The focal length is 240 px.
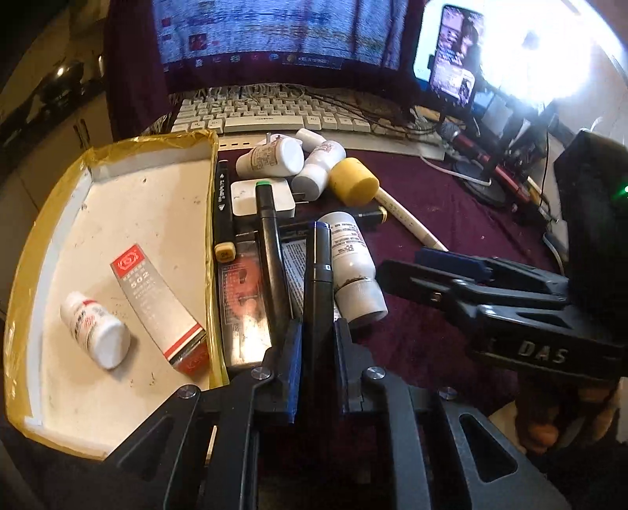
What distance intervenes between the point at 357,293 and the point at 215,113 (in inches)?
11.97

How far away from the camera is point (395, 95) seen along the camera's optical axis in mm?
308

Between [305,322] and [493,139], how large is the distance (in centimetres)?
49.0

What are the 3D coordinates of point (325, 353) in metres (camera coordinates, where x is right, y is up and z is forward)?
(0.005, -0.042, 0.108)

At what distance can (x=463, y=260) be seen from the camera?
5.70 inches

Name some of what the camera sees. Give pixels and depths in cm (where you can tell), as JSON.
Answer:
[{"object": "yellow-taped tray", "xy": [210, 165]}, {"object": "blue-capped black marker", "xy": [319, 283], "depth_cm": 12.3}]

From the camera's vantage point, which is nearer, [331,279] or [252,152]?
[331,279]

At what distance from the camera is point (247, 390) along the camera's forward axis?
0.069 m

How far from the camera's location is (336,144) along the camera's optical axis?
0.234 metres

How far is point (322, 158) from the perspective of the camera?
21.4cm

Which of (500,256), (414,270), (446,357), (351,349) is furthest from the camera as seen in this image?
(500,256)

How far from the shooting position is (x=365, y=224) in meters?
0.201

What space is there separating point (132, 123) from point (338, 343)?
0.365 meters

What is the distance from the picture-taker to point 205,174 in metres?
0.223

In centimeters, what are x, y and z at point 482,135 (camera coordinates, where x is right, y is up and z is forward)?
(33.3, 25.6, 34.0)

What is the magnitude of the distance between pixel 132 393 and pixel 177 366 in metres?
0.053

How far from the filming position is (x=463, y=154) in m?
0.359

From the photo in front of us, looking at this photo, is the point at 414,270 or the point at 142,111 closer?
the point at 414,270
